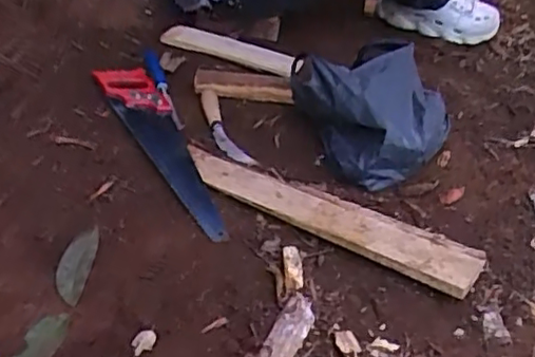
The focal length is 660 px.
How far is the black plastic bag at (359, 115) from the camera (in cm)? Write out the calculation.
Edge pixels: (311, 55), (384, 189)
Actual size ≈ 25.7 cm
Size in pixels = √((384 - 311)² + (189 - 55)²) = 153 px
Depth = focal length · actual size / size in pixels = 660 · 25.7 / 153 = 110.9 cm
